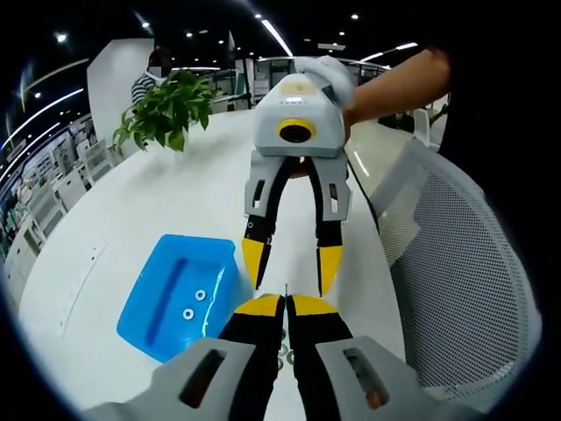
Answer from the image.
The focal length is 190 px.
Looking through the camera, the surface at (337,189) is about 15.9 cm away.
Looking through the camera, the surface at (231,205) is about 36.9 cm away.
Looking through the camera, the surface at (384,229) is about 33.0 cm away.
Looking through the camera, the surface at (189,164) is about 56.4 cm away.
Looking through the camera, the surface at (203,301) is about 20.6 cm away.
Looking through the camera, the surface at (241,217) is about 34.0 cm away.
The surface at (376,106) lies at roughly 20.3 cm from the camera.
